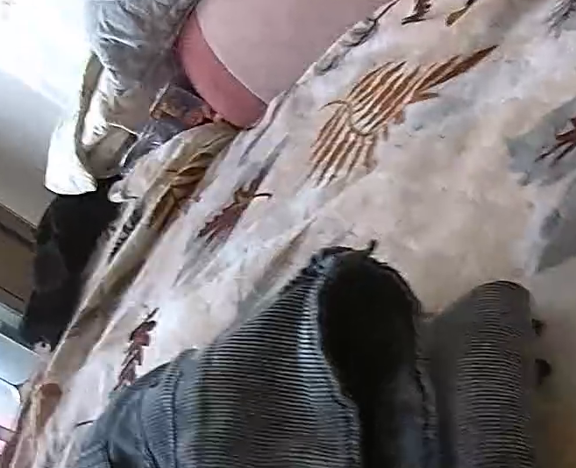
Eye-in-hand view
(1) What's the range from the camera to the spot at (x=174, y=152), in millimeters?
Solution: 780
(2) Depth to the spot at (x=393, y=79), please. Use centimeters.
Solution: 38.8
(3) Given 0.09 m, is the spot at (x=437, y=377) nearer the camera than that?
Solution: no
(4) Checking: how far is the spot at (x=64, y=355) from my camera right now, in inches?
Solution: 26.1
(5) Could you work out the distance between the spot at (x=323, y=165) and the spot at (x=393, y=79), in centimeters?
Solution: 8.3
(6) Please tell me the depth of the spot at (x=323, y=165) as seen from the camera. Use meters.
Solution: 0.392
